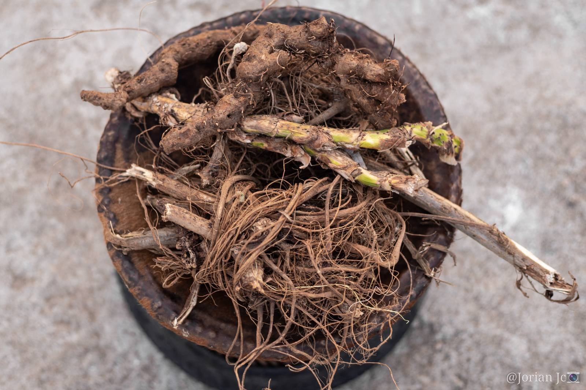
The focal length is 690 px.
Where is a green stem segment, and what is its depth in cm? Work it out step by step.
Pixel: (322, 133)
Opposite edges: (132, 102), (460, 147)
Size in pixels = sqrt((460 - 132)^2 + (147 - 102)^2) = 331 px
Actual size ≈ 18.7 cm
Distance from the camera = focal length * actual size / size in pixels = 690 * 18.7 / 331 = 39.0 cm
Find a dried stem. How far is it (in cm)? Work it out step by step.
Pixel: (493, 240)
Opposite edges: (370, 160), (577, 297)
Size in pixels = sqrt((577 - 370)^2 + (297 - 160)^2) = 248 px
Actual size ≈ 14.6 cm
Distance from the camera = focal length * actual size / size in pixels = 690 * 14.6 / 248 = 40.6 cm
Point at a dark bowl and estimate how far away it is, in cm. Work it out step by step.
Pixel: (219, 308)
Opposite edges: (114, 265), (436, 98)
Size in pixels = sqrt((436 - 114)^2 + (265 - 98)^2) = 363 px
Actual size ≈ 22.1 cm
Distance from the camera = focal length * actual size / size in pixels = 690 * 22.1 / 363 = 42.0 cm
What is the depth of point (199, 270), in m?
0.396
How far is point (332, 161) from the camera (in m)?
0.386
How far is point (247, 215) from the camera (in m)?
0.379
